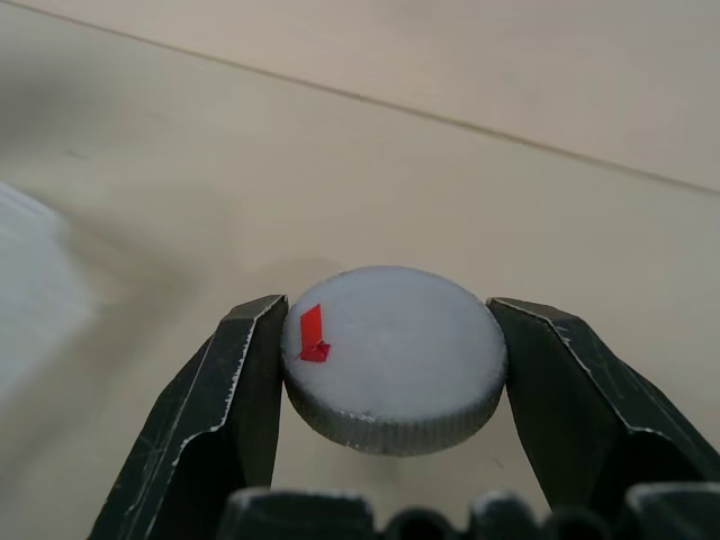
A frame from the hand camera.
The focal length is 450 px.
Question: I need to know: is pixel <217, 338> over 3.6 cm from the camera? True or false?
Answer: True

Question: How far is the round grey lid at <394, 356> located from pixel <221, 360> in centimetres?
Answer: 3.2 cm

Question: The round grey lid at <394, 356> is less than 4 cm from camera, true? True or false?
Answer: False

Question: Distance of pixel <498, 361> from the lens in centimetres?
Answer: 8.4 cm

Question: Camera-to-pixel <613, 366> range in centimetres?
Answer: 6.6 cm

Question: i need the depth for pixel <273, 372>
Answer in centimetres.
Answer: 8.2 cm

